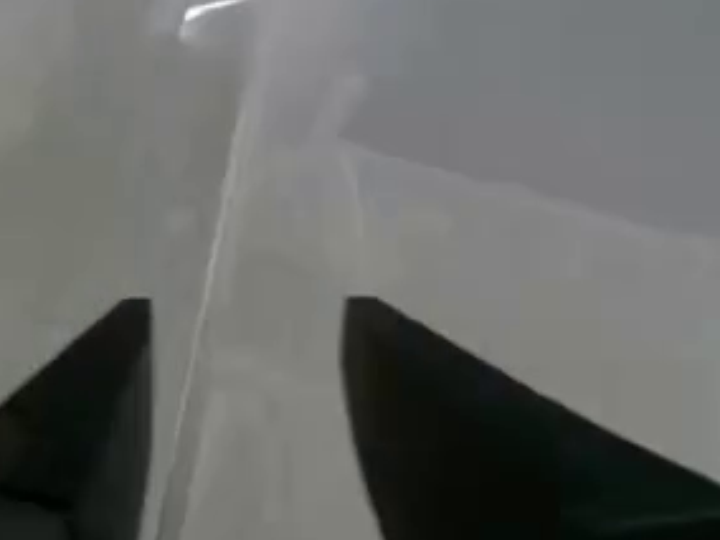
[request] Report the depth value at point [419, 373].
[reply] 8.9 cm
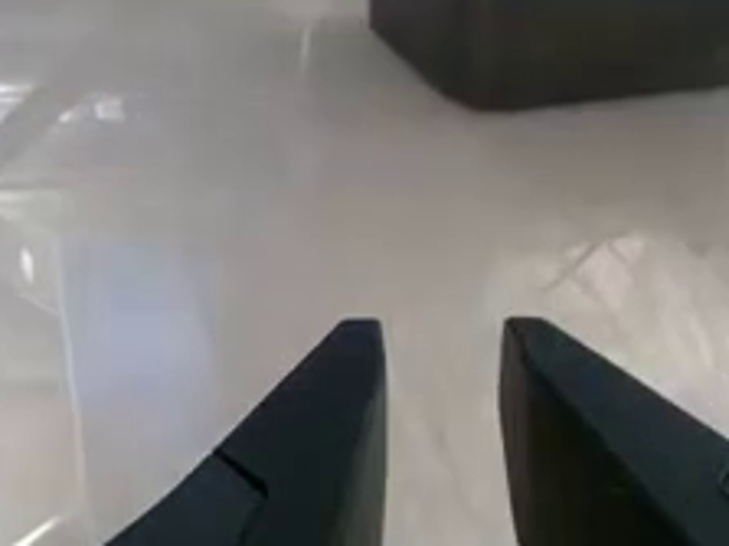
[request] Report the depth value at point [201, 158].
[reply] 42.0 cm
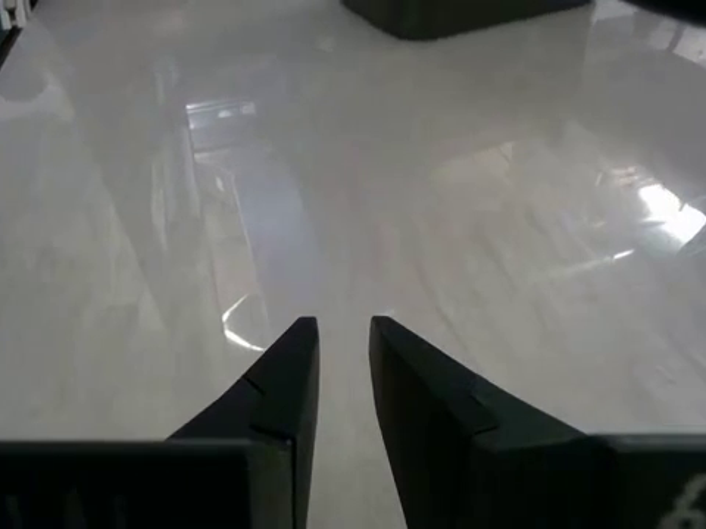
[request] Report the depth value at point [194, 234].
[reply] 19.5 cm
